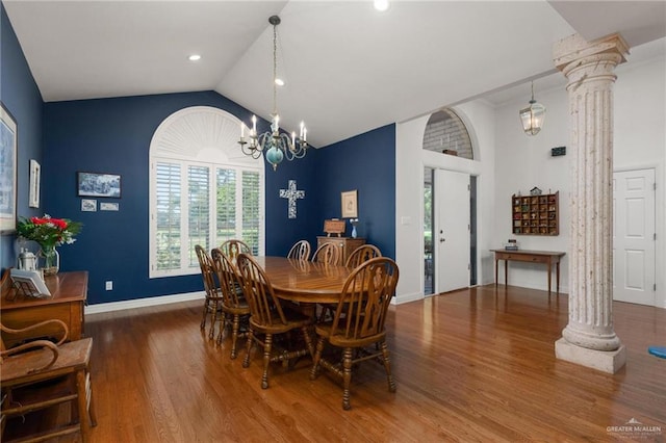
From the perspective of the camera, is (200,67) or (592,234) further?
(200,67)

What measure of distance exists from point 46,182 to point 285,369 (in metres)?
3.80

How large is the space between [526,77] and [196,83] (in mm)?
4135

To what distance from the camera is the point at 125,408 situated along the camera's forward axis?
2156 mm

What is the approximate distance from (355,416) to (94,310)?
13.2 feet

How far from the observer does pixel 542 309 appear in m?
4.46

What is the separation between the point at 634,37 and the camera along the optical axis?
8.36 feet

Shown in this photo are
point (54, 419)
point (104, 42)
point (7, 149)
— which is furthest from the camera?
point (104, 42)

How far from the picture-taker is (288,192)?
605cm

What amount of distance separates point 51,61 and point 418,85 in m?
3.73

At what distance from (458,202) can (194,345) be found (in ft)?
14.8

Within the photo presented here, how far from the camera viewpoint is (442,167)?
547 centimetres

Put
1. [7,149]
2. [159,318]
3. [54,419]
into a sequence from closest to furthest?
[54,419]
[7,149]
[159,318]

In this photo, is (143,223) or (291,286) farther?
(143,223)

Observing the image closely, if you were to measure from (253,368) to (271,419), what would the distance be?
730 mm

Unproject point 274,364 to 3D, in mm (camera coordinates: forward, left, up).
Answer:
(2779, 485, -1181)

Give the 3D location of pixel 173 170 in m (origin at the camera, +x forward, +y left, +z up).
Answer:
(4.97, 2.36, 0.76)

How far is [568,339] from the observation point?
9.32 feet

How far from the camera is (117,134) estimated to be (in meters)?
4.55

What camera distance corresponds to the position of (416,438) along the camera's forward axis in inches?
72.7

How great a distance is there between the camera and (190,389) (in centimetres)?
238

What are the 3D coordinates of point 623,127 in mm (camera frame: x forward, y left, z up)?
(4852, -4191, 1357)
